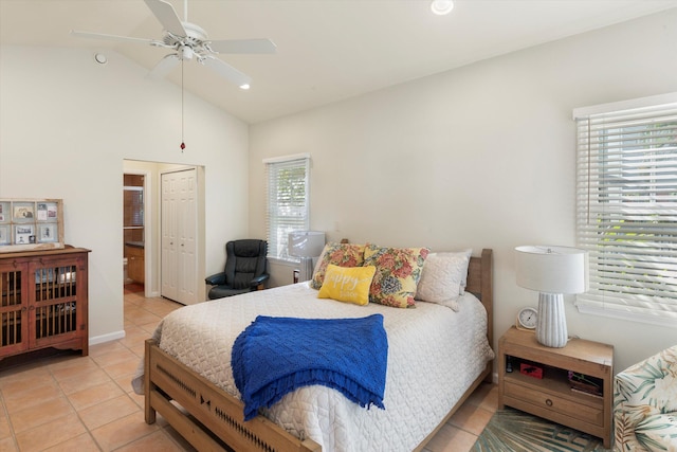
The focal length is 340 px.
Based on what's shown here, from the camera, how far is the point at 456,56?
2.84 metres

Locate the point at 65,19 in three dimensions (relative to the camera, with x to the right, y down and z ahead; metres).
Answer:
(-2.30, -1.73, 2.87)

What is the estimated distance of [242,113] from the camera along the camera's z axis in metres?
4.73

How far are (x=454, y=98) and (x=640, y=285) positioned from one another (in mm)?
1939

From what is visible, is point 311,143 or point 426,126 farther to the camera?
point 311,143

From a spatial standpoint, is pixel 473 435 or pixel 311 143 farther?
pixel 311 143

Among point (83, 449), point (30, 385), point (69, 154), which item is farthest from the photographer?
point (69, 154)

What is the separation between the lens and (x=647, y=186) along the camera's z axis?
217 cm

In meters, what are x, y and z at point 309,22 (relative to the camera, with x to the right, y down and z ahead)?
(-0.23, -1.62, 2.73)

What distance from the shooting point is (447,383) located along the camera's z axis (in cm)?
219

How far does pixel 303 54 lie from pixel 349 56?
0.44m

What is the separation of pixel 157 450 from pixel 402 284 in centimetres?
189

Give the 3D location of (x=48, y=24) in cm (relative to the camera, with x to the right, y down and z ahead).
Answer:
(-247, -171, 291)

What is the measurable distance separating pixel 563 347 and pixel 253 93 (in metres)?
3.91

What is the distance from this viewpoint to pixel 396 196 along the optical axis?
339cm

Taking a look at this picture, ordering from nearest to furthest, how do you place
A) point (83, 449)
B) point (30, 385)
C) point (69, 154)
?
point (83, 449), point (30, 385), point (69, 154)

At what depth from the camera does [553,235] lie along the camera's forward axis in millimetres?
2523

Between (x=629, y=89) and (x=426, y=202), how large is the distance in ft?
5.22

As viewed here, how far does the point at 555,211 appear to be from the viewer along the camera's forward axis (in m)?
2.51

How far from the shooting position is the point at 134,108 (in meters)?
3.92

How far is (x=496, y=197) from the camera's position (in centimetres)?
278

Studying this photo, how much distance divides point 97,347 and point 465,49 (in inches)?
180

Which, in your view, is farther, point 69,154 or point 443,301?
point 69,154
